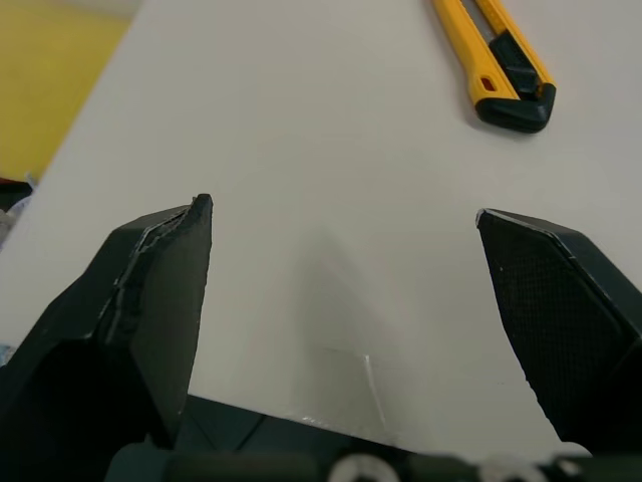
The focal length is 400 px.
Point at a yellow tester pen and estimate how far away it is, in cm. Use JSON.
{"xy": [512, 87], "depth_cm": 18.3}
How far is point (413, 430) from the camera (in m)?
0.12
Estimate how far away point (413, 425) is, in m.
0.12
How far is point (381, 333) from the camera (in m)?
0.14
